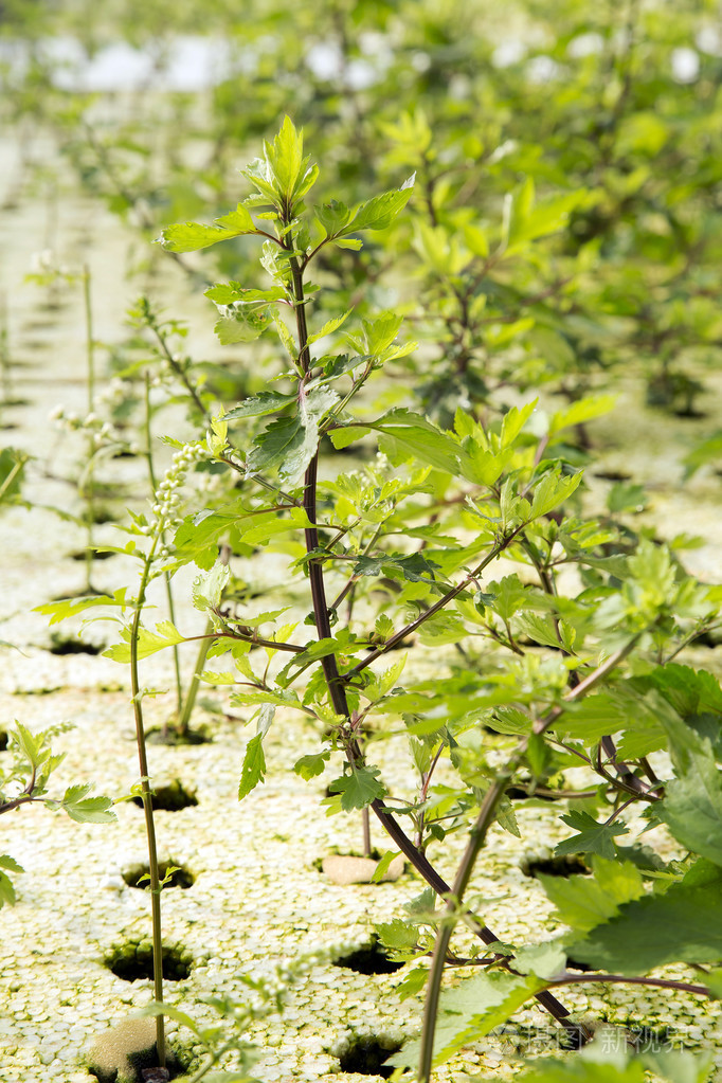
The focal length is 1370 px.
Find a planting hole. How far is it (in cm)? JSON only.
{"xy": [142, 961], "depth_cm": 79.3}
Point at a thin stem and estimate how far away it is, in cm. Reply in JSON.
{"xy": [337, 678], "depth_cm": 71.4}
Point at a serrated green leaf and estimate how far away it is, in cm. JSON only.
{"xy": [471, 1014], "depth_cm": 64.3}
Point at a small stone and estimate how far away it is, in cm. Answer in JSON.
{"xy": [358, 869], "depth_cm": 85.4}
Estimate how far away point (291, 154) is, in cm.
69.3
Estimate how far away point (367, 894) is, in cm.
83.8
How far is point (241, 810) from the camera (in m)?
0.921
